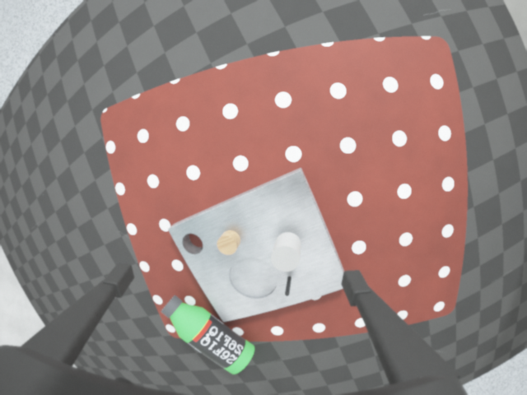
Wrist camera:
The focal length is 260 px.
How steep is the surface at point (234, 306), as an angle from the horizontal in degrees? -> 0 degrees
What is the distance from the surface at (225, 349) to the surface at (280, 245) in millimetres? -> 167 millimetres
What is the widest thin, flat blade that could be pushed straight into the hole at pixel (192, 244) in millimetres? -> 26 millimetres
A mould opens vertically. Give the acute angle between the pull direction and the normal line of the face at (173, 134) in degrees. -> 0 degrees
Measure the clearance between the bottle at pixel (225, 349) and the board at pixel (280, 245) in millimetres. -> 7 millimetres
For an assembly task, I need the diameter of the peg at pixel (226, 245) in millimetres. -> 21 millimetres
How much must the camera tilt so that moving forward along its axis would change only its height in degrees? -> 17 degrees
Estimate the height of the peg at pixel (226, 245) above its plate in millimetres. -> 15 millimetres
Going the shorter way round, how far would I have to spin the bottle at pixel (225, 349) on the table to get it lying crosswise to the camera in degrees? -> 41 degrees
